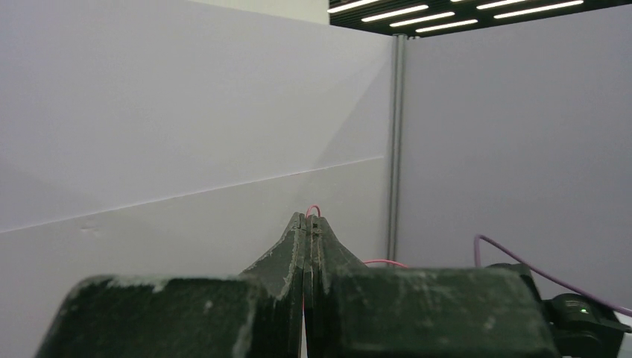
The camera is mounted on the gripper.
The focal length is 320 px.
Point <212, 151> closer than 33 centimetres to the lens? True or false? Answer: false
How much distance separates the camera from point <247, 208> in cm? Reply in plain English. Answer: Looks like 72.6 centimetres.
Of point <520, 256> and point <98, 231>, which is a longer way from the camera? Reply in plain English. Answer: Point <520, 256> is deeper.
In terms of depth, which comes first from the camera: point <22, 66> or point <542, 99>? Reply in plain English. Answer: That would be point <22, 66>.
